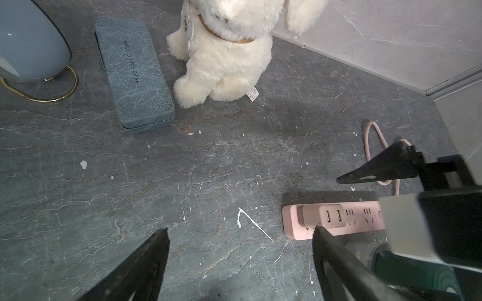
Quick one: depth of the blue-grey case at (134, 75)? Answer in centimetres. Leave out the unit. 22.4
From this vantage point, how far off is the pink plug cube at (323, 216)? Answer in centimetres. Leave out the unit. 20.7
